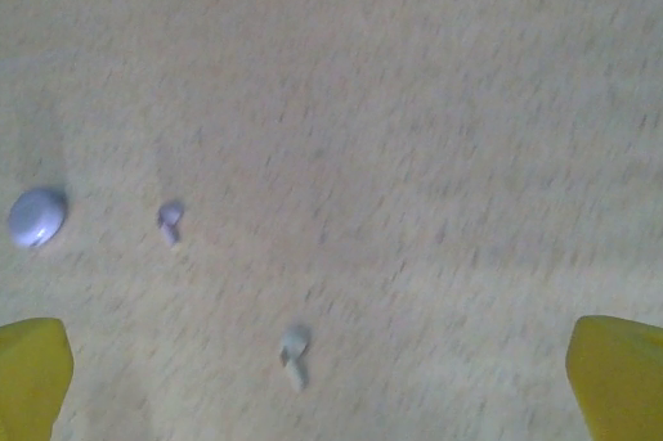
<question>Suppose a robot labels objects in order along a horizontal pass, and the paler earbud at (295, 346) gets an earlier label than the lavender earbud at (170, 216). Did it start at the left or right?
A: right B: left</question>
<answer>A: right</answer>
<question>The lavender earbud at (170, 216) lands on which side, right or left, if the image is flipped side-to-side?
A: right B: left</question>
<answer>A: right</answer>
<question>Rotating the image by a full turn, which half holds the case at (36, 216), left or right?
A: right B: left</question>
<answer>B: left</answer>
